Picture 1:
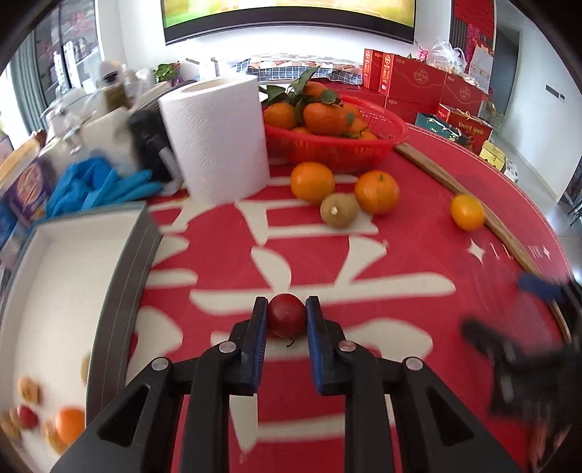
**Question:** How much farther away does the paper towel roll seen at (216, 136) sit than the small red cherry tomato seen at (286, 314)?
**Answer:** 1.7 in

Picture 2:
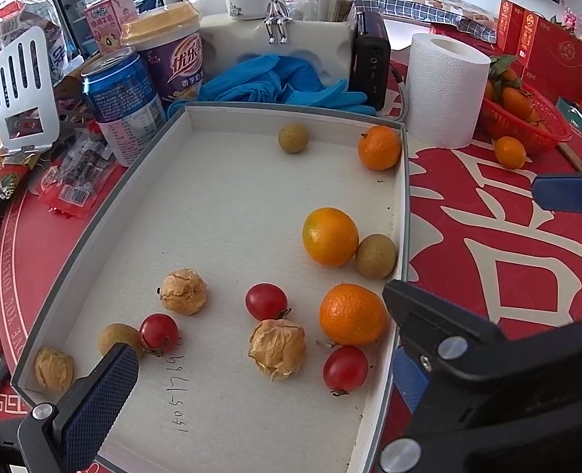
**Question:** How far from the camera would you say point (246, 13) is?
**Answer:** 9.7 in

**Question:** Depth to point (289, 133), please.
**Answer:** 10.1 in

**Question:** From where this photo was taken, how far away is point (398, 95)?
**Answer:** 13.4 in

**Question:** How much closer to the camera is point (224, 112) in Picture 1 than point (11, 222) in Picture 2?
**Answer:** 4.7 in

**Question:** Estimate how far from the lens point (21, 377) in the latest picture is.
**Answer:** 4.8 in

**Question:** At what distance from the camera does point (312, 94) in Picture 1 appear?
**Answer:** 7.2 in

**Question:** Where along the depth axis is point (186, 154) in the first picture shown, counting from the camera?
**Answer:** 6.1 in

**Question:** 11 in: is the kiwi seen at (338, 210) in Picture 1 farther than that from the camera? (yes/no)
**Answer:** no

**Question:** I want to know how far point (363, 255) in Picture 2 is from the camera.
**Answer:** 7.2 in

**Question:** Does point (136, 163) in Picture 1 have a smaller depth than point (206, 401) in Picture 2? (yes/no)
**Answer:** no

